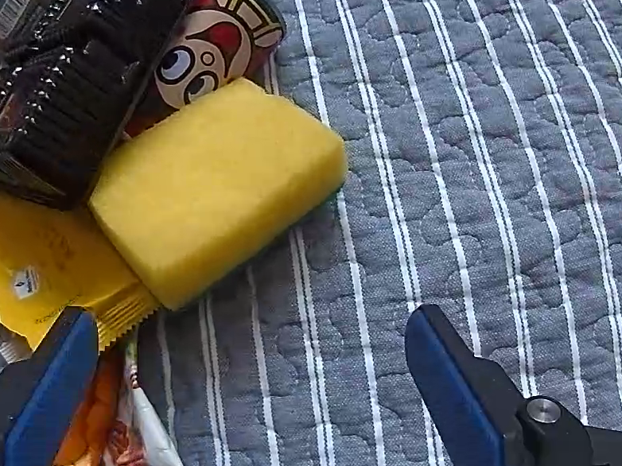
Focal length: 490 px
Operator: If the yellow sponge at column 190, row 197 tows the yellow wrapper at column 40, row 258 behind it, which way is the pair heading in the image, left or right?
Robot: right
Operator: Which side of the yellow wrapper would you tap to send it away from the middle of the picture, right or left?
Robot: right
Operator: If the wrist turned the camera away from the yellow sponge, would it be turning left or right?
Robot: right
